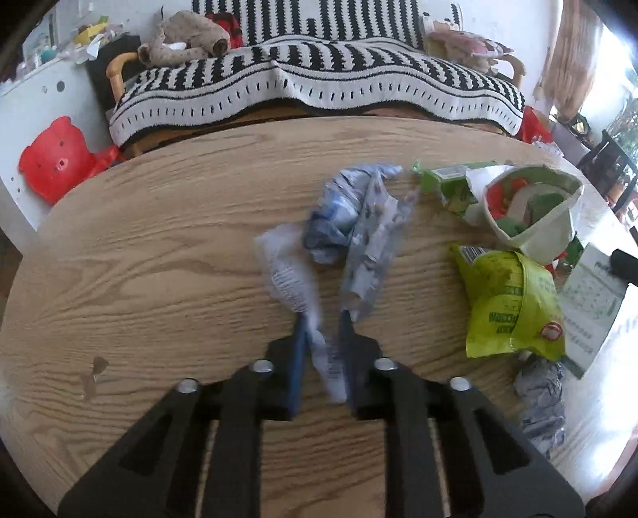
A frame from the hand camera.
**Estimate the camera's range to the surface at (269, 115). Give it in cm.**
65.3 centimetres

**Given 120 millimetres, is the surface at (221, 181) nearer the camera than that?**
no

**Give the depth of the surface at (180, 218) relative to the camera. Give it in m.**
0.180 metres

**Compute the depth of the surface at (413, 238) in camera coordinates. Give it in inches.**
6.6 inches

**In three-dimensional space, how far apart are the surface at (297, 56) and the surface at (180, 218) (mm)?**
684 millimetres

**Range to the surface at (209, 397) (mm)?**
66 millimetres

